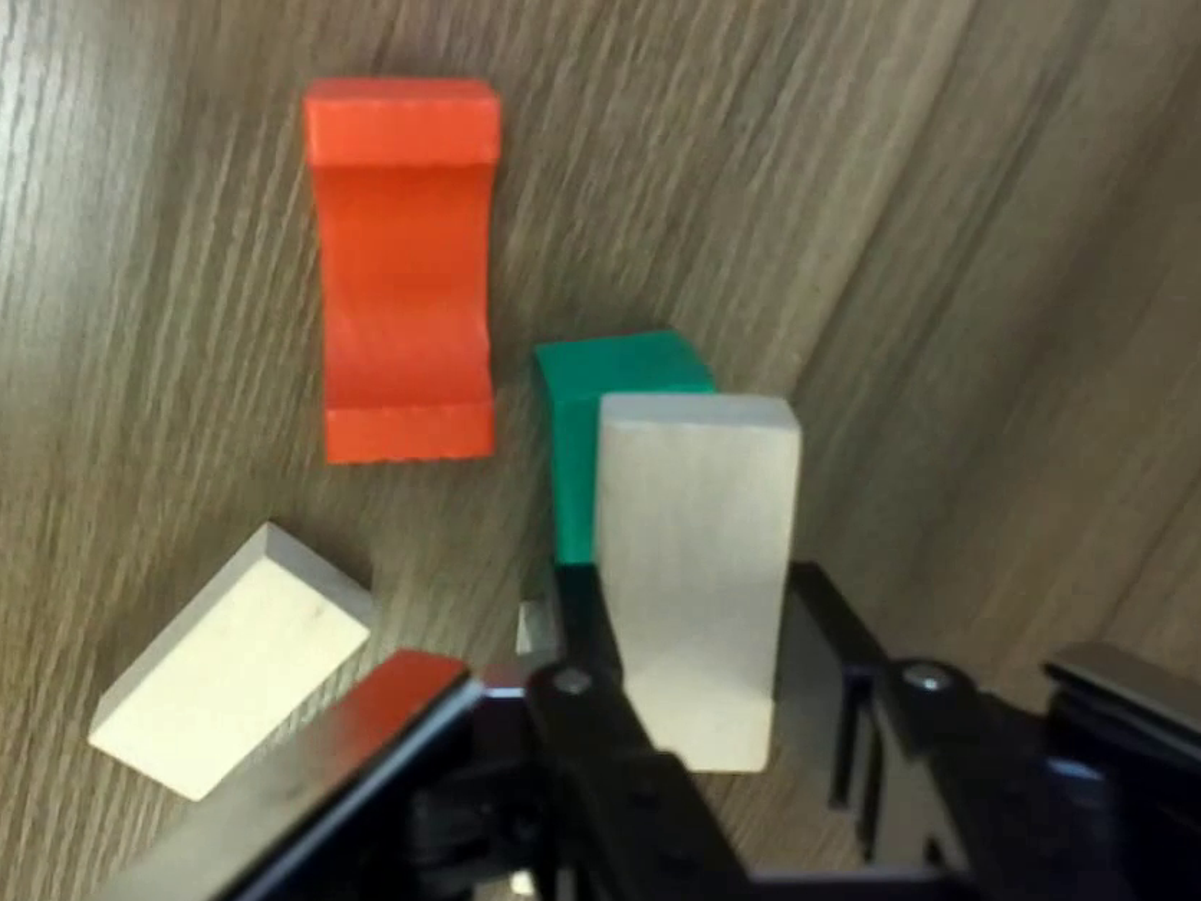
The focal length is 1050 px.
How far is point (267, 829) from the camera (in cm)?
9.8
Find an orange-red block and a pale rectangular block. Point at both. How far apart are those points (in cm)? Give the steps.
Orange-red block: pixel (401, 135), depth ≈ 16.8 cm
Pale rectangular block: pixel (267, 631), depth ≈ 22.7 cm
Offset across the image ≈ 9.3 cm
Depth offset = 22.7 - 16.8 = 5.9 cm
Straight-line distance = √(offset across the image² + depth offset²) = √(9.3² + 5.9²) = 11.0 cm
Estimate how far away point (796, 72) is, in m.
0.196
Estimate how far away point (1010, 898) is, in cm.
8.4
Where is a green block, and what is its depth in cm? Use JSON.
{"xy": [631, 361], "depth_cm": 20.1}
